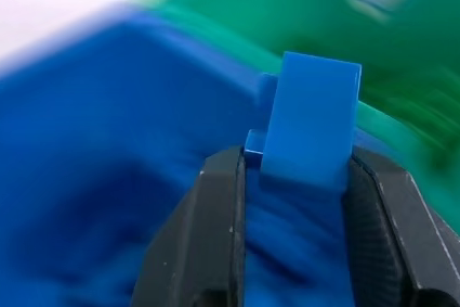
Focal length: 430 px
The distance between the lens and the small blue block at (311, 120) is 9 cm.
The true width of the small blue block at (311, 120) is 2 cm.
